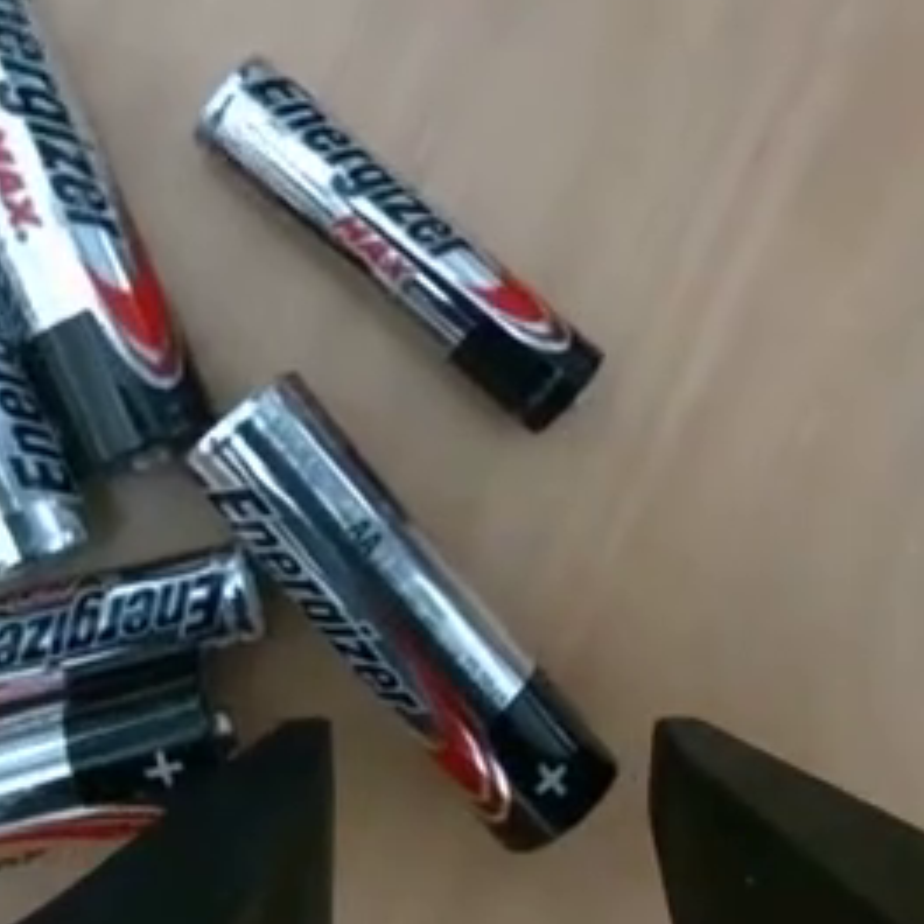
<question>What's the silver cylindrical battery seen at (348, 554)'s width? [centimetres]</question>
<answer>1.2</answer>
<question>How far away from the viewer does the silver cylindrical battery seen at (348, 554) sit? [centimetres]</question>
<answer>10.1</answer>
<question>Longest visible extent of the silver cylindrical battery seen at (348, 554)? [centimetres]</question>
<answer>4.9</answer>
